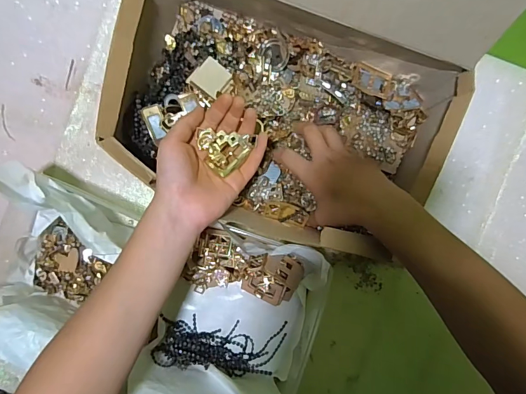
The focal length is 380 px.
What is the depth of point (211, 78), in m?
0.401
